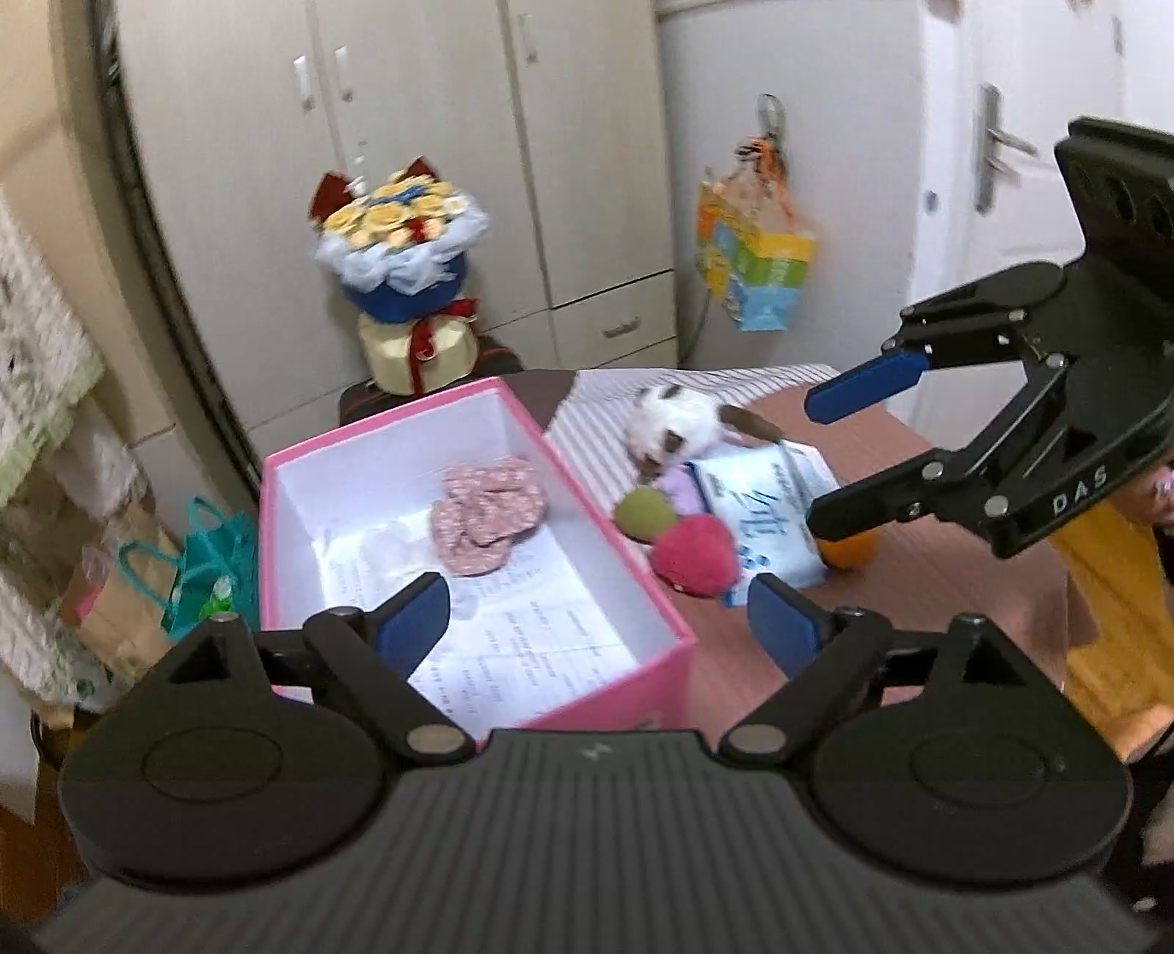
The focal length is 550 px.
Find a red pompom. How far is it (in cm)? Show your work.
Position in the image: (695, 558)
Edge pixels: (669, 528), (729, 588)
Span in the image = sqrt((729 - 669)^2 + (588 - 528)^2) = 85 px
Actual span: about 6.1 cm
Distance from the camera = focal length * actual span / span in the image = 550 * 6.1 / 85 = 39.5 cm
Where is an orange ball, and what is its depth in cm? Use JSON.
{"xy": [845, 555], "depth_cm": 36.5}
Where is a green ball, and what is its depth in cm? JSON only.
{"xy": [642, 514], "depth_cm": 41.3}
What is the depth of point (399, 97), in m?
0.77
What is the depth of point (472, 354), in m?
0.91
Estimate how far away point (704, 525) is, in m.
0.38
